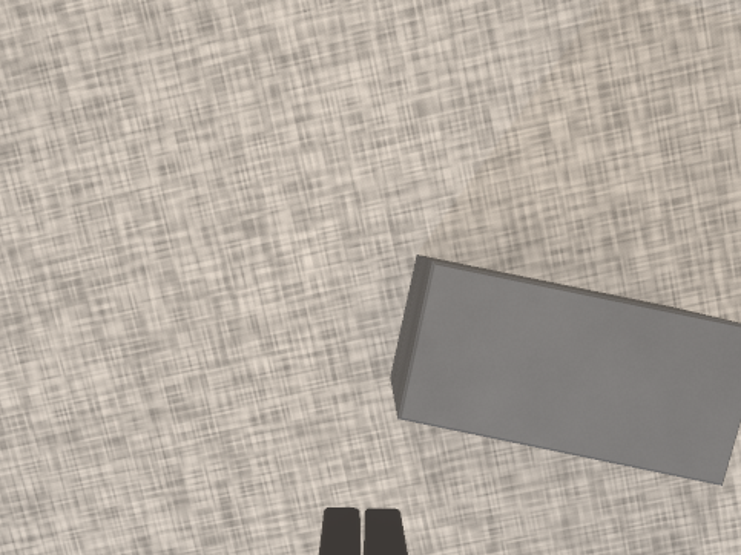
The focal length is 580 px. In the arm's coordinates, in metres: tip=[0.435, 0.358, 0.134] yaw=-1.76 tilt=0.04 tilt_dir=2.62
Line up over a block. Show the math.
Block: pixel (568, 370)
Where the gripper would land: (362, 404)
Error right in the image ≈ 0.066 m
Error up in the image ≈ 0.031 m
Image right, in the arm's axes = (cos(yaw), sin(yaw)) = (cos(-1.76), sin(-1.76)) = (-0.188, -0.982)
Image up, in the arm's axes = (-sin(yaw), cos(yaw)) = (0.982, -0.188)
Move = error right × image right + error up × image up = 0.066 × (-0.188, -0.982) + 0.031 × (0.982, -0.188) = (0.018, -0.071) m
Target = tip + move = (0.435, 0.358) + (0.018, -0.071) = (0.453, 0.287) m
Length of the move = √(0.018² + (-0.071)²) = 0.073 m
Lined up already (within 0.02 m)? 0.073 ≥ 0.02, so no
